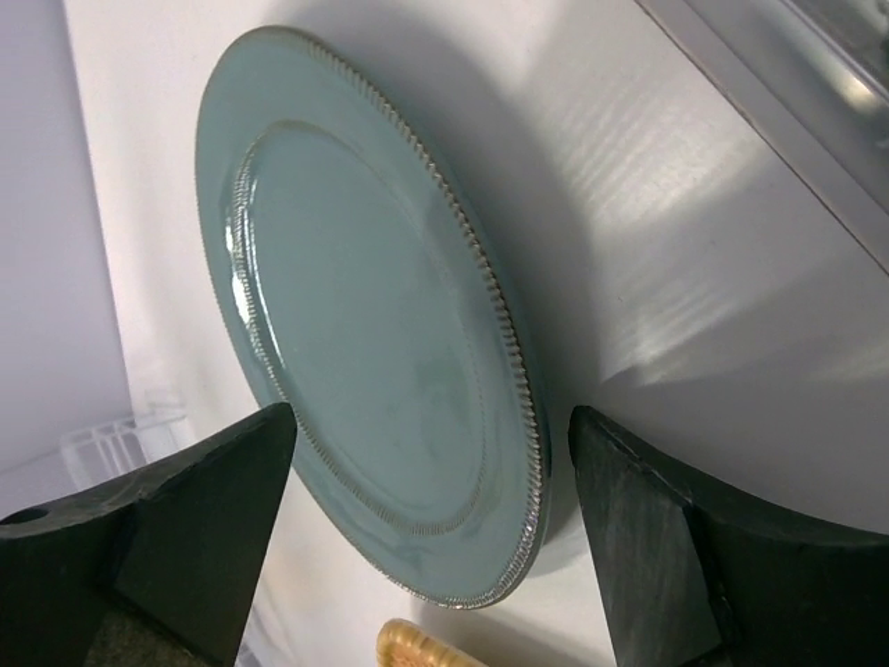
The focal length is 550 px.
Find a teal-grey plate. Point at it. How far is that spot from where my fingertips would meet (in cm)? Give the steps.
Where the fingertips would meet: pixel (436, 398), depth ~ 14.9 cm
Teal-grey plate: pixel (375, 346), depth ~ 20.4 cm
Forward = object depth - fingertip depth = 20.4 - 14.9 = 5.5 cm
Right of the fingertips ~ -2.5 cm
Down from the fingertips ~ -1.2 cm
Distance = sqrt(forward**2 + right**2 + down**2) = sqrt(5.5**2 + (-2.5)**2 + (-1.2)**2) = 6.2 cm
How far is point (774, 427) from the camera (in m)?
0.106
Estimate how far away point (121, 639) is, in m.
0.065
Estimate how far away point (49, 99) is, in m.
0.452
